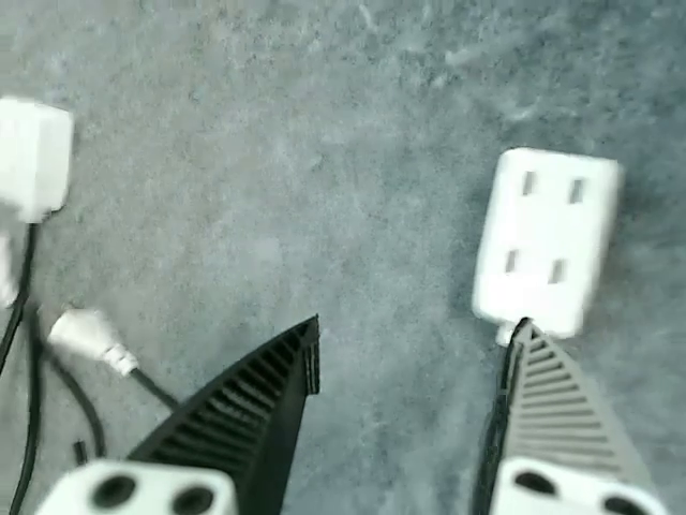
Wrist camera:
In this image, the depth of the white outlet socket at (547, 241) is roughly 13.0 centimeters.
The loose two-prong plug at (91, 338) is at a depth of 23.8 centimeters.
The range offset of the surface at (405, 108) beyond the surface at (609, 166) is 3.5 centimeters.
